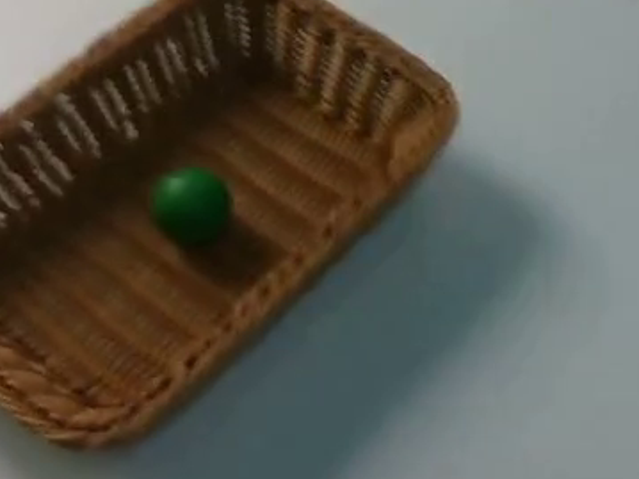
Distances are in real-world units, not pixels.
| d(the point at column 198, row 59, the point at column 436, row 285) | 211 mm |
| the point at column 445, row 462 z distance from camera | 554 mm |
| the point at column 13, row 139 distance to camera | 616 mm |
